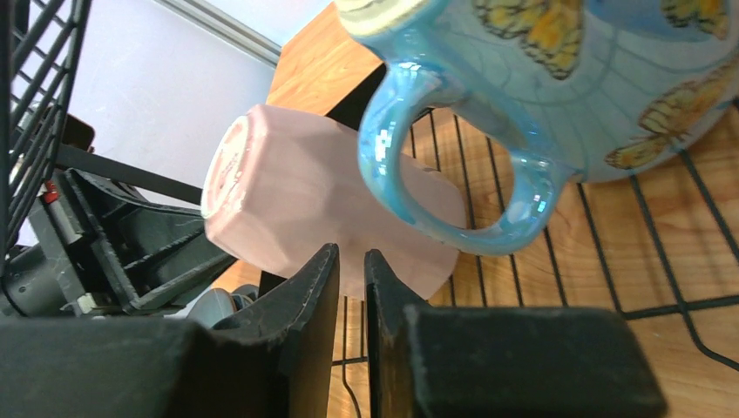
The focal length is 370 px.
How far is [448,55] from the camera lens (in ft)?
0.330

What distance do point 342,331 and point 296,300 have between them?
207 millimetres

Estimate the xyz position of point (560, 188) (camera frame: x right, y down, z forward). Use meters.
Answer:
(0.071, -0.007, 0.135)

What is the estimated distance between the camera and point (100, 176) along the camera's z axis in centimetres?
23.0

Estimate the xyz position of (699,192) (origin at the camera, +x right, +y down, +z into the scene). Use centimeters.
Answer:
(12.7, -0.6, 14.1)

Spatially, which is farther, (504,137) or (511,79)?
(504,137)

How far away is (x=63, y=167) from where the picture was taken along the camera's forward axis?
0.738 ft

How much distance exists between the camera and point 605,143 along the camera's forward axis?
123 mm

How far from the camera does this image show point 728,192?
13.5 cm

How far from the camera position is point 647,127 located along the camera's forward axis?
118mm

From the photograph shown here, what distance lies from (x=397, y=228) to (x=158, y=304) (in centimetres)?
14.9

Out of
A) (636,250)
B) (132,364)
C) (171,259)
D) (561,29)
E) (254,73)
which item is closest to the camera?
(132,364)

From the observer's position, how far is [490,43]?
98mm

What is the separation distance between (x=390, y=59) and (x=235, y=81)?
0.617m

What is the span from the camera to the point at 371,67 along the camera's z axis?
380 millimetres

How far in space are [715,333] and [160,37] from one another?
0.712 meters

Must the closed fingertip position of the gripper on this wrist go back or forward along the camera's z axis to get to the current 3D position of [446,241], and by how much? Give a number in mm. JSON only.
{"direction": "back", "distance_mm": 25}

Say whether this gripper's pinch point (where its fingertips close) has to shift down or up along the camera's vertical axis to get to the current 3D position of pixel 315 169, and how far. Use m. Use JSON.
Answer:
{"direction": "up", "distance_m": 0.034}

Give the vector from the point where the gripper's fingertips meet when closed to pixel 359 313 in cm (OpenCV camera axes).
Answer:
(0.1, 6.0, 12.5)

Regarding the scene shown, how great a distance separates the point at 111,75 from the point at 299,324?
63.1cm

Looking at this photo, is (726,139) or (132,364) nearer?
(132,364)

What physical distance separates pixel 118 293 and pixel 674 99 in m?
0.259

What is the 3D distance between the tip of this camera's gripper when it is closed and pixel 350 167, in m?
0.038

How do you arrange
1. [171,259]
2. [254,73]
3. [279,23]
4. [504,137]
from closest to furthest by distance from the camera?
[504,137] < [171,259] < [279,23] < [254,73]

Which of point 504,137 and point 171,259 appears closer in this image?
point 504,137

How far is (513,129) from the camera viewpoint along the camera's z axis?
12.1cm

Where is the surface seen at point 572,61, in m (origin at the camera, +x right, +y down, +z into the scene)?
(0.057, -0.040, 0.101)
